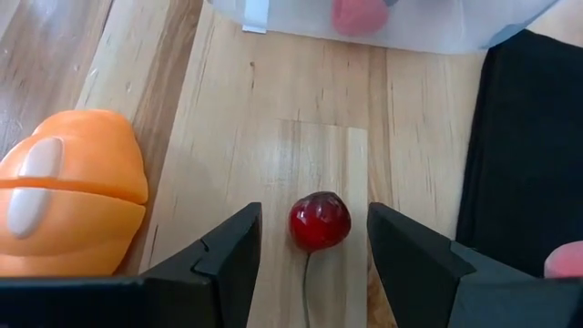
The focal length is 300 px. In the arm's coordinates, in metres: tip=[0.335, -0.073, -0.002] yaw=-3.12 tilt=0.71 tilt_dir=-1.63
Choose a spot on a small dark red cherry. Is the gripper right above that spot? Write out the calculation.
Small dark red cherry: pixel (320, 220)
Where the gripper would land: (320, 218)
Error right in the image ≈ 0.000 m
Error up in the image ≈ -0.002 m
Image right, in the arm's axes = (cos(yaw), sin(yaw)) = (cos(-3.12), sin(-3.12)) = (-1.000, -0.022)
Image up, in the arm's axes = (-sin(yaw), cos(yaw)) = (0.022, -1.000)
Move = error right × image right + error up × image up = 0.000 × (-1.000, -0.022) + (-0.002) × (0.022, -1.000) = (0.000, 0.002) m
New position = tip + move = (0.335, -0.073) + (0.000, 0.002) = (0.335, -0.071) m
Distance to move = √(0.000² + 0.002²) = 0.002 m
Lined up (within 0.02 m)? 0.002 < 0.02, so yes
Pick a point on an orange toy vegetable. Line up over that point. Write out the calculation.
Orange toy vegetable: pixel (67, 190)
Where the gripper would land: (320, 218)
Error right in the image ≈ -0.079 m
Error up in the image ≈ 0.003 m
Image right, in the arm's axes = (cos(yaw), sin(yaw)) = (cos(-3.12), sin(-3.12)) = (-1.000, -0.022)
Image up, in the arm's axes = (-sin(yaw), cos(yaw)) = (0.022, -1.000)
Move = error right × image right + error up × image up = -0.079 × (-1.000, -0.022) + 0.003 × (0.022, -1.000) = (0.079, -0.001) m
New position = tip + move = (0.335, -0.073) + (0.079, -0.001) = (0.414, -0.074) m
Distance to move = √(0.079² + (-0.001)²) = 0.079 m
Already lined up (within 0.02 m)? 0.079 ≥ 0.02, so no
